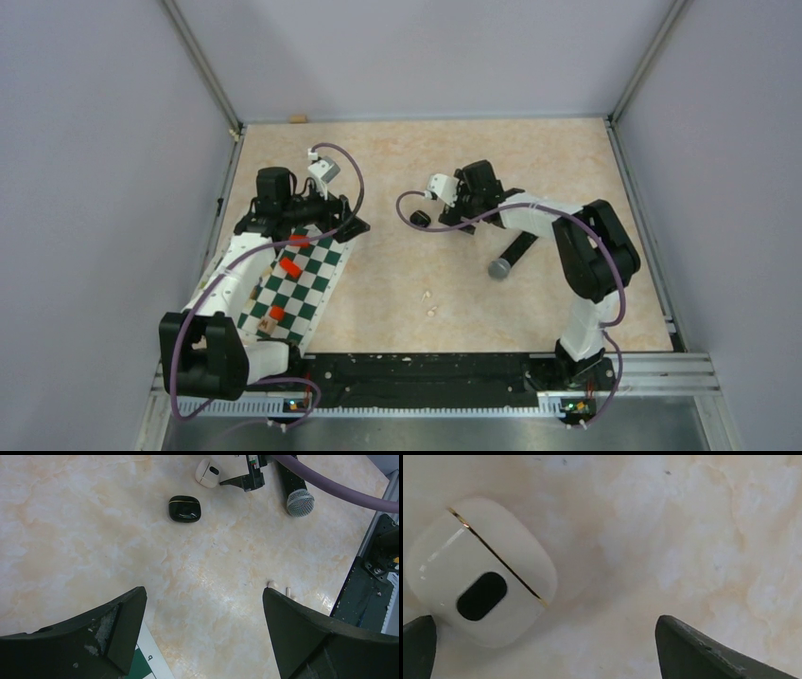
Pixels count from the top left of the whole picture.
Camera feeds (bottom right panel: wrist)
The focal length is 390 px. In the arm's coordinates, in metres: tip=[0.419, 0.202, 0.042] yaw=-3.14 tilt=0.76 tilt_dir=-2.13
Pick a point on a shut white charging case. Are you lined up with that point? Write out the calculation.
Shut white charging case: at (480, 572)
Where the gripper would land if it went straight down: (540, 620)
Gap right in the picture ≈ -0.024 m
Gap up in the picture ≈ 0.023 m
Picture right, in the arm's axes = (cos(yaw), sin(yaw)) = (cos(-3.14), sin(-3.14)) = (-1.000, -0.002)
Picture up, in the arm's axes = (-sin(yaw), cos(yaw)) = (0.002, -1.000)
Move = gap right * picture right + gap up * picture up = -0.024 * (-1.000, -0.002) + 0.023 * (0.002, -1.000) = (0.024, -0.023) m
New position = tip + move = (0.419, 0.202) + (0.024, -0.023) = (0.443, 0.179) m
Length of the move = sqrt(0.024^2 + (-0.023)^2) = 0.033 m
Lined up (within 0.02 m)? 0.033 >= 0.02, so no
